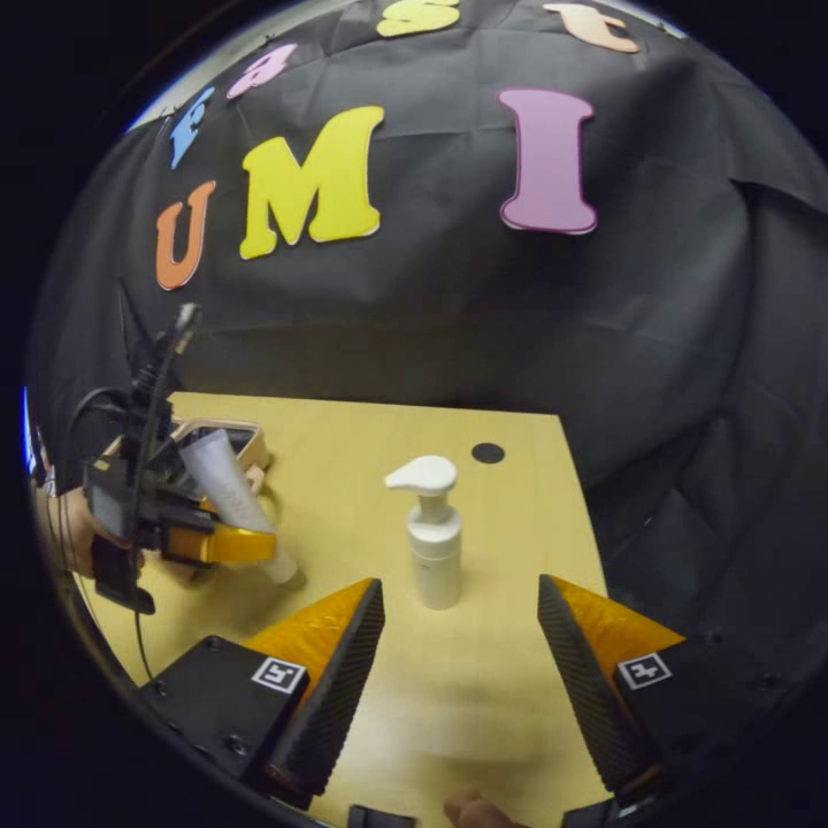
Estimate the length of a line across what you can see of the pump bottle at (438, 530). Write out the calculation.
Physical size ≈ 4.6 cm
Endpoints: (409, 539), (463, 524)
Size in the image = sqrt((463 - 409)^2 + (539 - 524)^2) = 56 px
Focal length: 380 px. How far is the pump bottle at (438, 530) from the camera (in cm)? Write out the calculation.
Depth = focal length * physical size / size in the image = 380 * 4.6 / 56 = 31.2 cm
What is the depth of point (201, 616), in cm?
32.6
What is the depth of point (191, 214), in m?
0.530
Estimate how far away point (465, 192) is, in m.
0.496
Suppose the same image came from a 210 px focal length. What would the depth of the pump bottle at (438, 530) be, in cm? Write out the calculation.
Depth = focal length * physical size / size in the image = 210 * 4.6 / 56 = 17.2 cm
